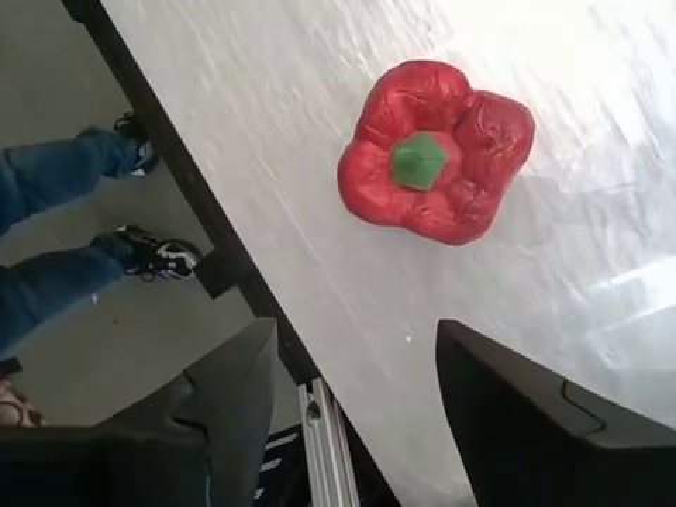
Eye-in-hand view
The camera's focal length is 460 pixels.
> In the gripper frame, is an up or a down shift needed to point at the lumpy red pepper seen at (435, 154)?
up
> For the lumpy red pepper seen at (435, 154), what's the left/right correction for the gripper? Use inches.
1.3 in to the right
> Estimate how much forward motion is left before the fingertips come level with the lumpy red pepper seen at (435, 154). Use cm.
7.2 cm
